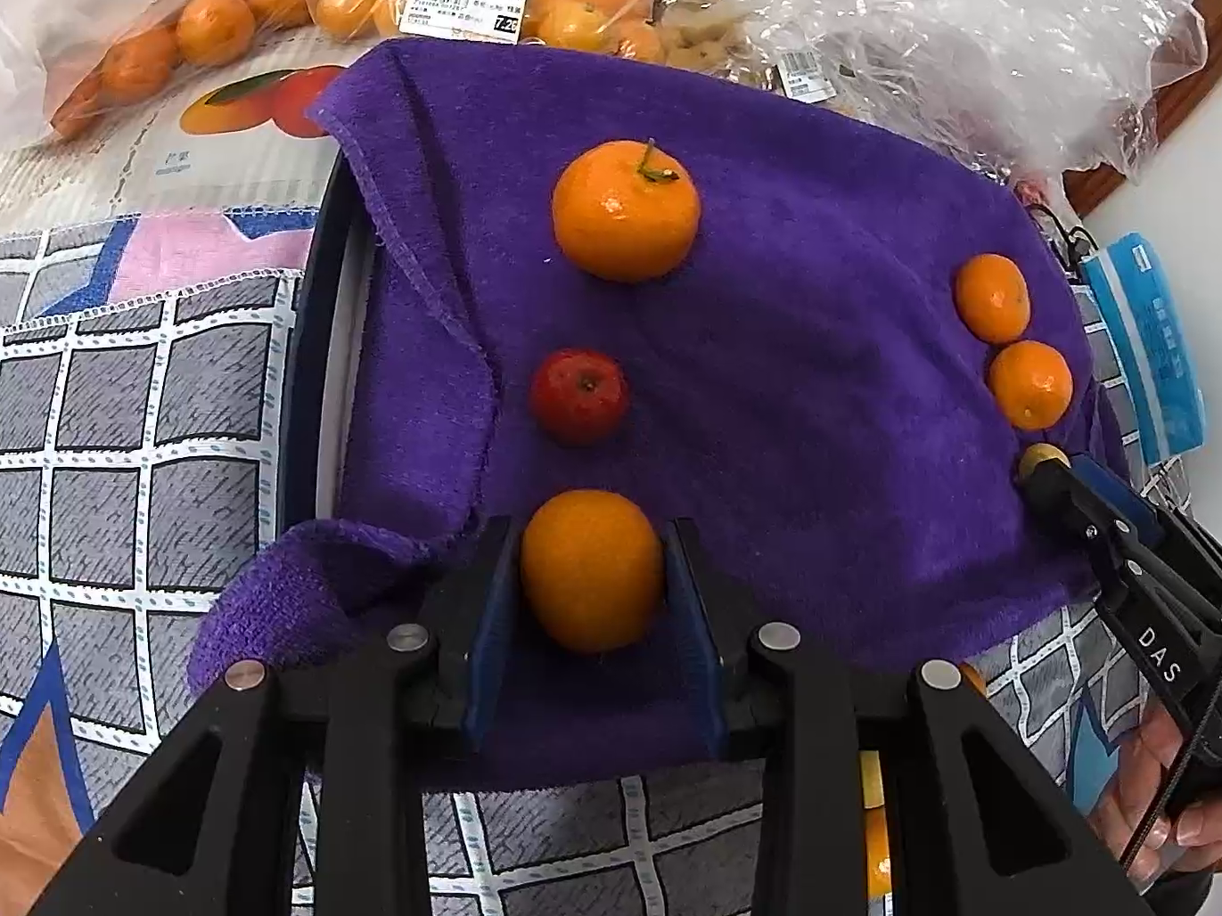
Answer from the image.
Prompt: Calling sorted(objects, key=lambda o: o.y) on pixel coordinates with y pointing down, which is last, the round orange mandarin at (591,568) or the small red apple-like fruit at (579,396)?
[A] the round orange mandarin [B] the small red apple-like fruit
Response: [A]

Prompt: Moving sideways, through which edge could the purple terry towel at (824,399) leave the frame only after the longer trip: left or right?
[A] left [B] right
Response: [A]

